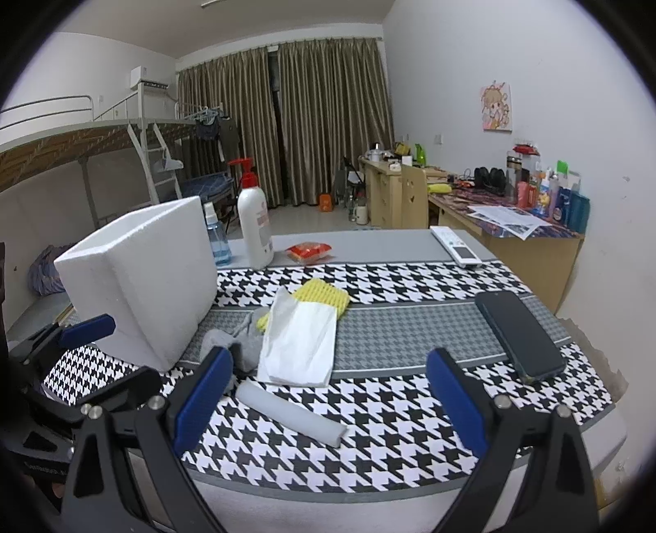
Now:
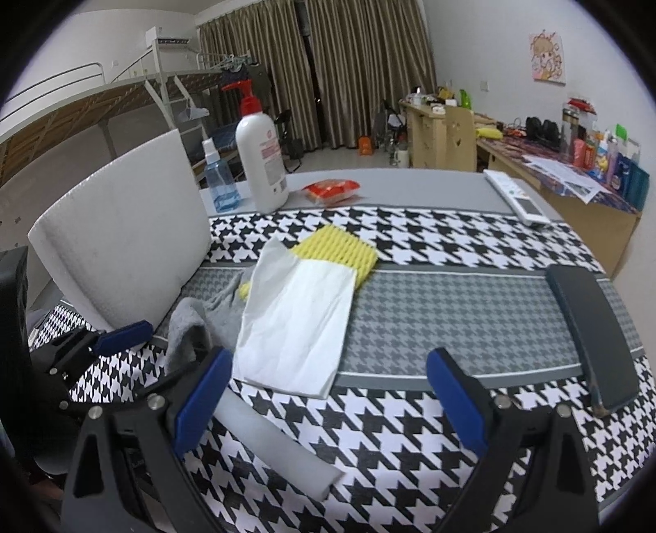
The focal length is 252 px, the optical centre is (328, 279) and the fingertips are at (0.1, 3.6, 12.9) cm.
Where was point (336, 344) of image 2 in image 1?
[329, 354]
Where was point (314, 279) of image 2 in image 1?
[310, 314]
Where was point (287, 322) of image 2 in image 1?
[295, 341]
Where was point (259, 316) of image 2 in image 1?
[276, 338]
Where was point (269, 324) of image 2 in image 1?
[284, 342]
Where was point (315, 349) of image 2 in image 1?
[315, 357]
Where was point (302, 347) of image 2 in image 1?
[307, 356]
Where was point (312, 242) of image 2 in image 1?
[304, 290]
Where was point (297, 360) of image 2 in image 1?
[305, 364]
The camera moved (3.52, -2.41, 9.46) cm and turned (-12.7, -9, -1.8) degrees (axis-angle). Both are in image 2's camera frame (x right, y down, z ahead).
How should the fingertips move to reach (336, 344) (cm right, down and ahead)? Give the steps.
Match in image 1: (329, 354)
Lens distortion: small
With the camera's turn undone = (329, 354) rotated by (12.7, 9, 1.8) degrees = (367, 297)
Disparity in y = 297 - 344 = -47 px
Pixels from centre = 297 - 279 = 18 px
Depth = (focal length * move down - pixels from centre * move ahead) / disparity = (252 * (-2.41) - 18 * 9.46) / (-47) = (-607.32 - 170.28) / (-47) = -777.6 / (-47) = 16.5 cm
Right of the camera = (x - centre x) * depth / focal length = (336 - 328) * 16.5 / 252 = 0.5 cm
Down from the camera = (y - centre y) * depth / focal length = (344 - 279) * 16.5 / 252 = 4.3 cm
From the fingertips = (right, down, depth) - fingertips = (0.5, 4.3, 16.5) - (0.1, 3.6, 12.9) = (0.4, 0.7, 3.6) cm
Between the fingers? no
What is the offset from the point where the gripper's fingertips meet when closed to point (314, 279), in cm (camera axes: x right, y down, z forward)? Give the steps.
Match in image 1: (310, 314)
Lens distortion: small
With the camera's turn undone = (310, 314) rotated by (12.7, 9, 1.8) degrees = (350, 258)
Disparity in x = 350 - 314 = 36 px
Pixels from centre = 350 - 328 = 22 px
Depth = (focal length * move right - pixels from centre * move ahead) / disparity = (252 * 3.52 - 22 * 9.46) / 36 = (887.04 - 208.12) / 36 = 678.92 / 36 = 18.9 cm
Right of the camera = (x - centre x) * depth / focal length = (314 - 328) * 18.9 / 252 = -1.0 cm
Down from the camera = (y - centre y) * depth / focal length = (279 - 279) * 18.9 / 252 = 0.0 cm
From the fingertips = (right, down, depth) - fingertips = (-1.0, 0.0, 18.9) - (0.1, 3.6, 12.9) = (-1.1, -3.6, 6.0) cm
Between the fingers? no
